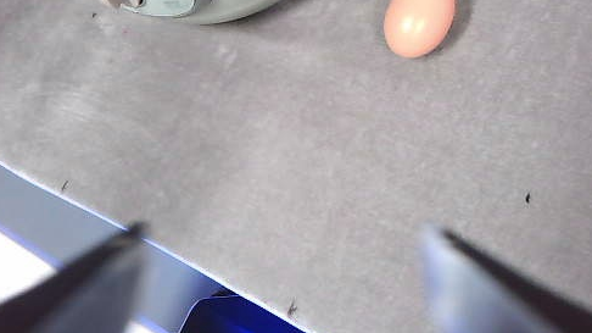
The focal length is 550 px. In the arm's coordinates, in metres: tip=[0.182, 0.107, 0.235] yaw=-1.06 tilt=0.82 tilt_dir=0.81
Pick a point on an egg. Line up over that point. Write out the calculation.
Egg: at (422, 7)
Going straight down, the gripper lands at: (397, 313)
Gap right in the image ~ 0.034 m
Gap up in the image ~ 0.185 m
Image right, in the arm's axes = (cos(yaw), sin(yaw)) = (cos(-1.06), sin(-1.06)) = (0.489, -0.872)
Image up, in the arm's axes = (-sin(yaw), cos(yaw)) = (0.872, 0.489)
Move = gap right * image right + gap up * image up = 0.034 * (0.489, -0.872) + 0.185 * (0.872, 0.489) = (0.178, 0.061) m
Target = tip + move = (0.182, 0.107) + (0.178, 0.061) = (0.360, 0.168) m
Distance to move = sqrt(0.178**2 + 0.061**2) = 0.188 m
Lined up before the move (within 0.02 m)? 0.188 >= 0.02, so no
